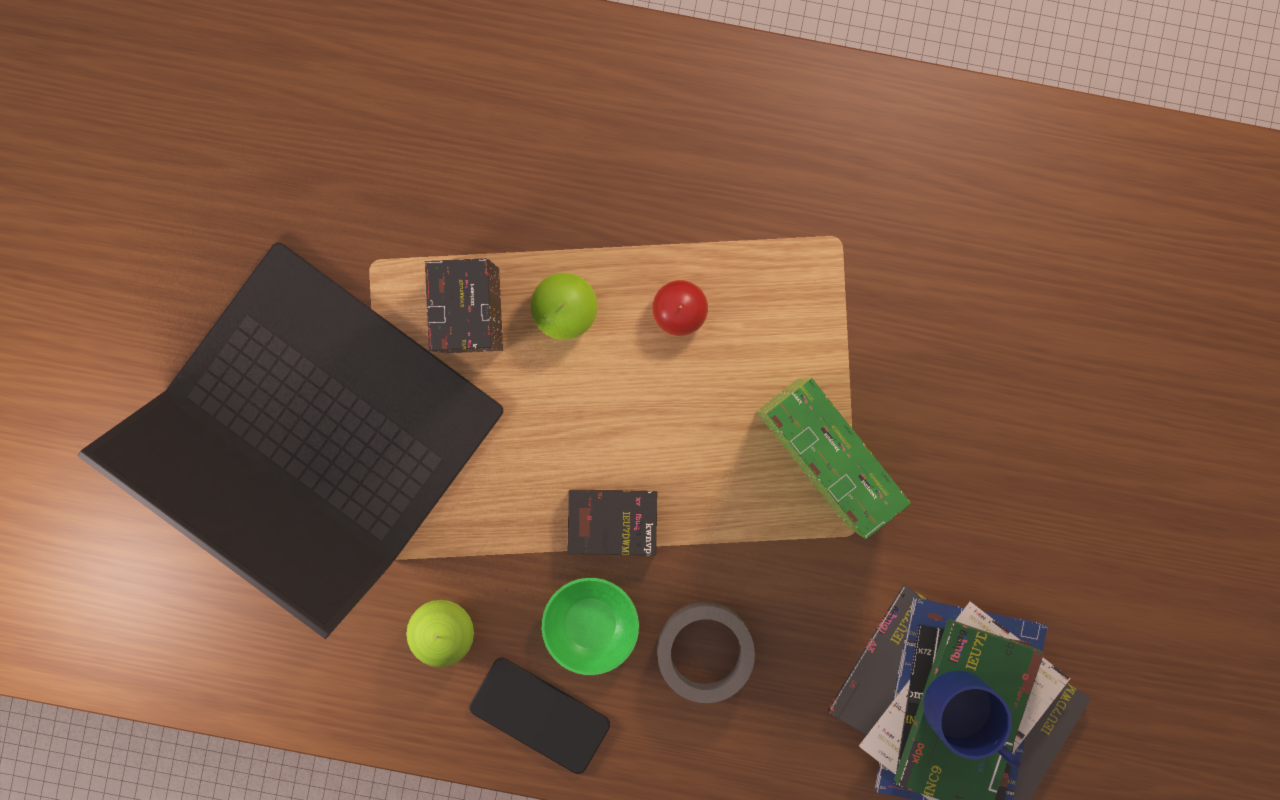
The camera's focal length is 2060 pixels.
The box near 463,306 is at a depth of 2.08 meters.
Judging by eye, the mug near 969,716 is 2.15 meters from the camera.
Looking through the camera, the surface at 900,293 is about 2.25 meters away.
The Euclidean distance from the surface at 457,448 to the box near 463,306 measures 0.22 meters.
Along the camera's viewing axis, the surface at 552,750 is 2.25 meters out.
From the surface at 1023,634 to the mug near 969,716 it is 0.12 meters.
Seen from the camera, the surface at 1160,141 lies at a depth of 2.25 meters.
The depth of the surface at 457,448 is 2.24 meters.
